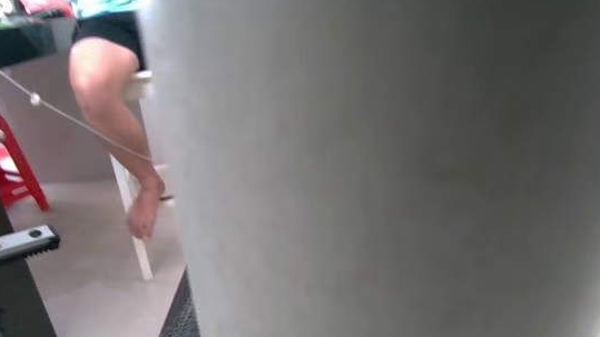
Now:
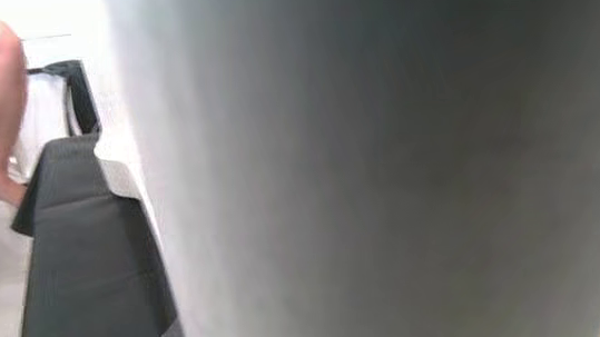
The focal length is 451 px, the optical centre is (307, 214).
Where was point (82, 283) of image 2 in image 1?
hidden
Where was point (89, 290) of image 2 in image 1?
hidden
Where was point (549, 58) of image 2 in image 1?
out of view
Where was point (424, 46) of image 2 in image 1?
out of view
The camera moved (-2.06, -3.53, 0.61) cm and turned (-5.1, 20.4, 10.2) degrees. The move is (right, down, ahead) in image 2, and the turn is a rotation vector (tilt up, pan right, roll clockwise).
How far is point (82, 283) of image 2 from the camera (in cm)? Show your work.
In image 1: hidden, so can't triangulate
Depth ≈ 29.6 cm
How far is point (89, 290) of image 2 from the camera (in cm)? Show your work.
In image 1: hidden, so can't triangulate
Depth ≈ 29.0 cm
